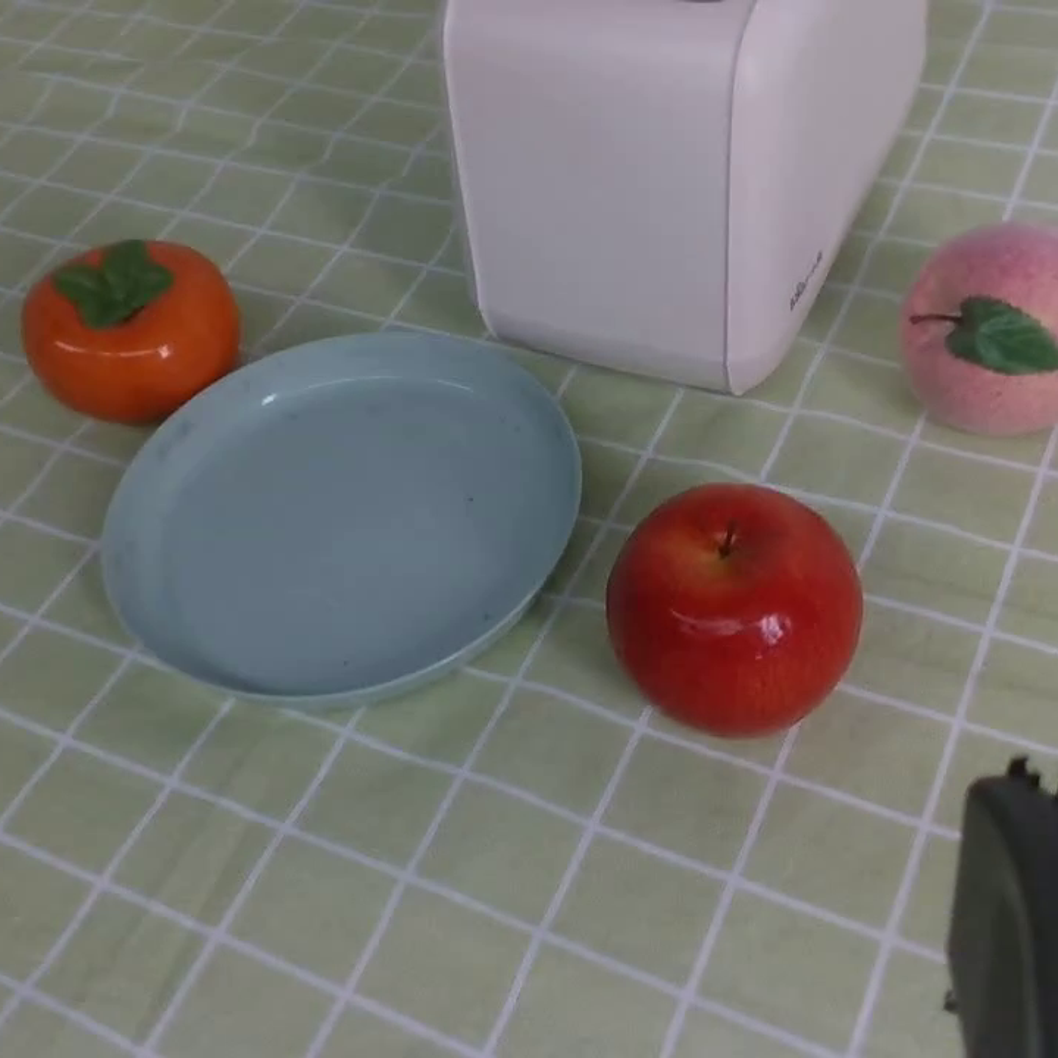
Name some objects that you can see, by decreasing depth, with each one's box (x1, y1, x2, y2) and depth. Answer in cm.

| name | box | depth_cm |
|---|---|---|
| orange persimmon | [21, 240, 241, 425] | 54.7 |
| gray plate | [103, 332, 580, 708] | 52.9 |
| white box | [441, 0, 927, 394] | 44.0 |
| red apple | [605, 483, 863, 738] | 39.4 |

